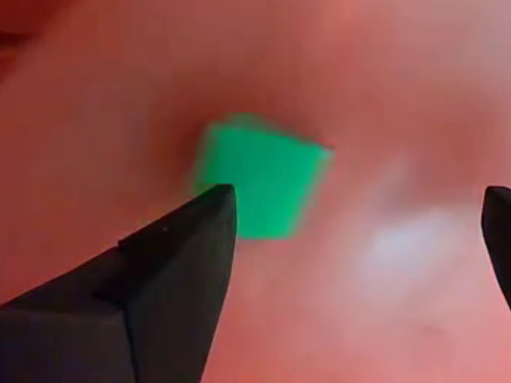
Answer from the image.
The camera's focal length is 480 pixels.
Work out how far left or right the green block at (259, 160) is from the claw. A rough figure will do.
left 3 cm
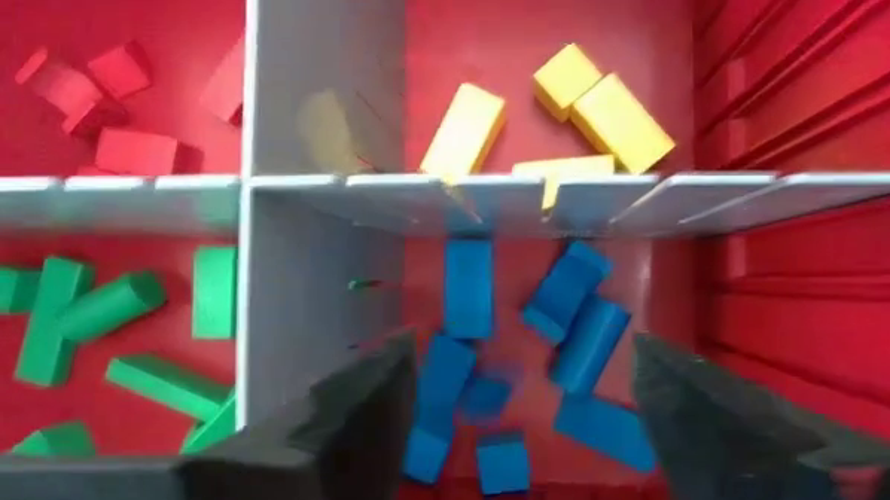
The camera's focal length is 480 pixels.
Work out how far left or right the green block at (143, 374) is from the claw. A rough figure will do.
left 24 cm
